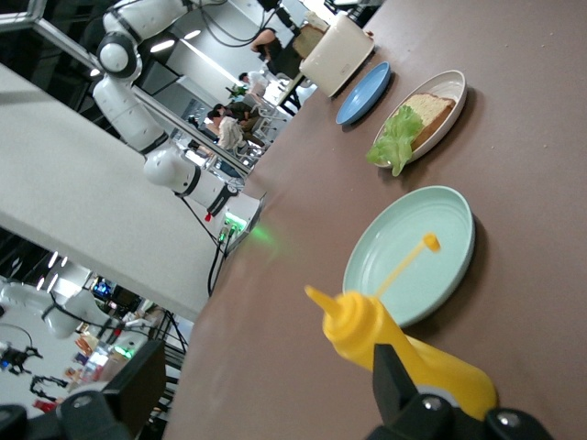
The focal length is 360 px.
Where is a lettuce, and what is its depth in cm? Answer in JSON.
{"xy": [392, 147], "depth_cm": 57.0}
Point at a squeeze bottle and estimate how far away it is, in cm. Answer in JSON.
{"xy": [358, 323], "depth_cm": 23.2}
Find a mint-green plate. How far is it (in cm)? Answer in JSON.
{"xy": [437, 210], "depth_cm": 45.1}
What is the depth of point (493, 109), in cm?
48.2
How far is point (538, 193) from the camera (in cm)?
34.7
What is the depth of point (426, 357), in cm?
25.8
